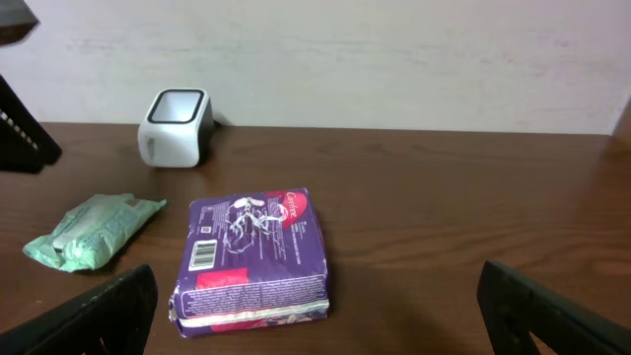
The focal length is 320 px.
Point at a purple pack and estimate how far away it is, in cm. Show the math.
Pixel: (250, 285)
Opposite edges: (180, 270), (324, 250)
Span in pixels = sqrt((324 - 180)^2 + (270 - 250)^2) = 145 px
True span: about 10.6 cm
Depth = focal length * true span / span in pixels = 320 * 10.6 / 145 = 23.4 cm
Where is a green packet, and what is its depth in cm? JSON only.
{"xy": [100, 225], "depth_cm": 31.3}
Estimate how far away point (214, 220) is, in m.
0.277
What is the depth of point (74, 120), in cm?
61.1
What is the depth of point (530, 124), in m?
0.583
